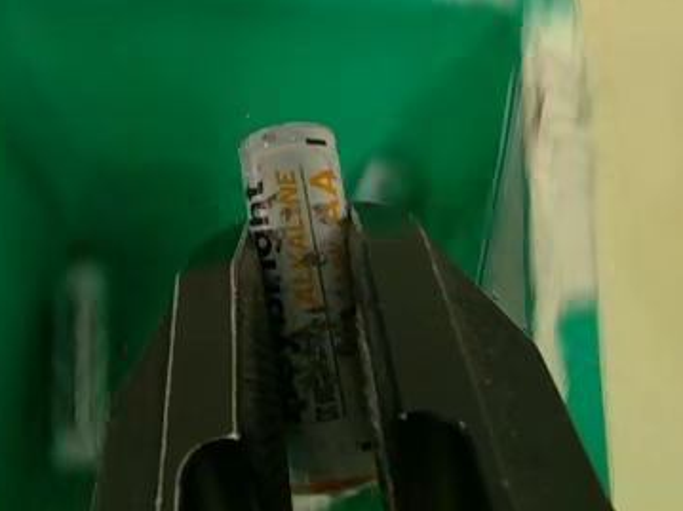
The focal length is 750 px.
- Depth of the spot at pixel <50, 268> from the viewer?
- About 17.3 centimetres from the camera.
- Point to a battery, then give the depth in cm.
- <295, 266>, 9.2 centimetres
